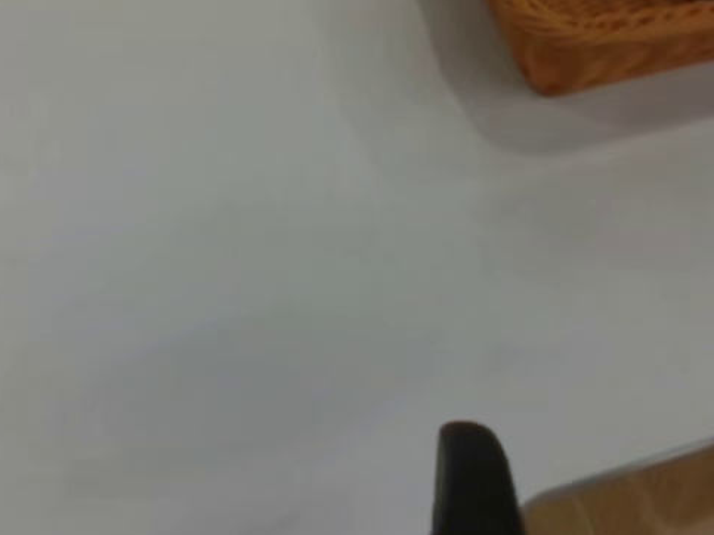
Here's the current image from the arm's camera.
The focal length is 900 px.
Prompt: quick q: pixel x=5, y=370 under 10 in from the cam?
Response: No.

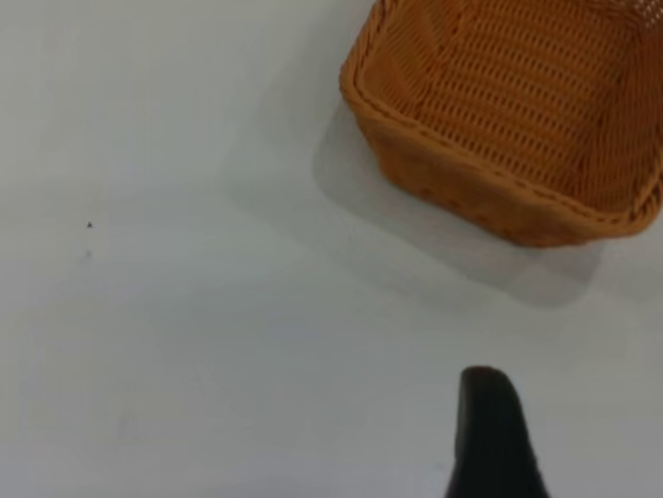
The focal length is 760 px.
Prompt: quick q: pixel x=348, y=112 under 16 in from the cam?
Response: No.

